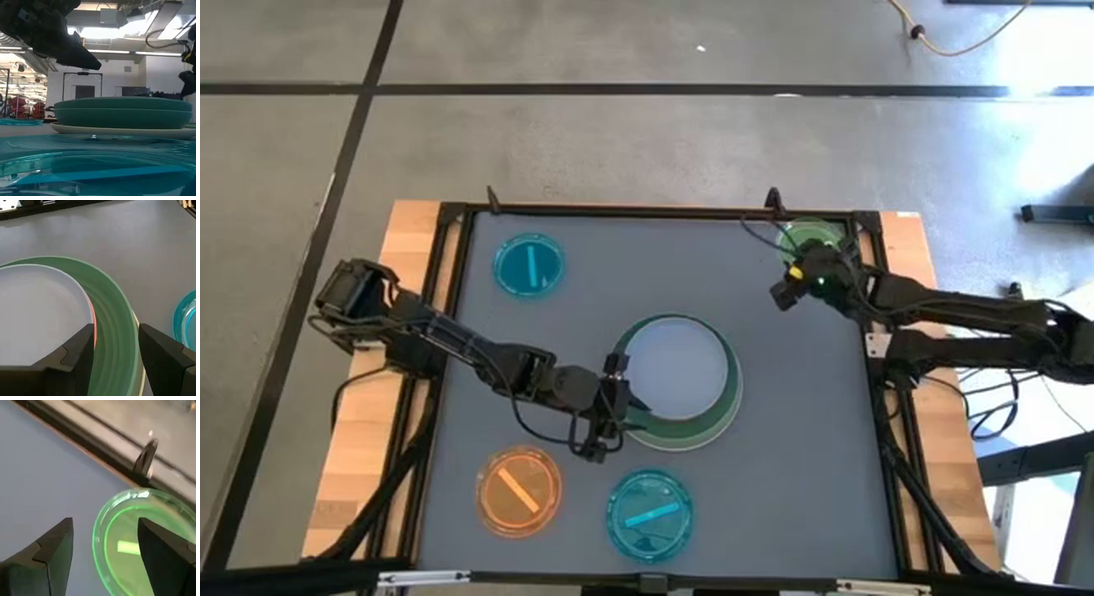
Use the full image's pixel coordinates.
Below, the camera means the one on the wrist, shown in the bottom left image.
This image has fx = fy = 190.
| lateral correction for the bright bar at (127, 547) | 37 mm to the right |
| TCP vertical move in camera frame for the bright bar at (127, 547) | down |
| gripper approach distance the bright bar at (127, 547) | 91 mm |
